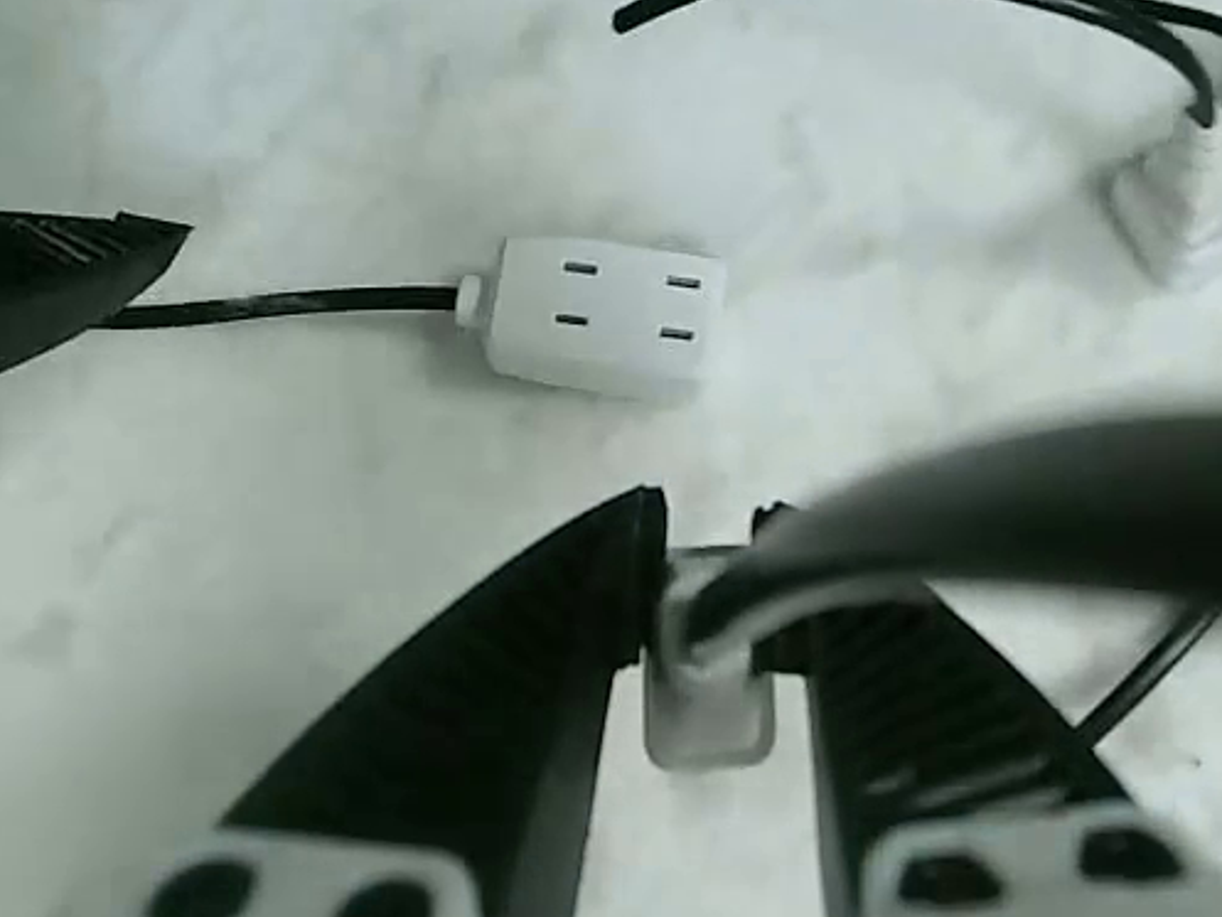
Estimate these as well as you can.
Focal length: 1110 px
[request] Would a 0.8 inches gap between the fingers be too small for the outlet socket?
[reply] Yes
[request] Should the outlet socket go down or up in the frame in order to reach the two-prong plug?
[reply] Down
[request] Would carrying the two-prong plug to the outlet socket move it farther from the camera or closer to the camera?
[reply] Farther
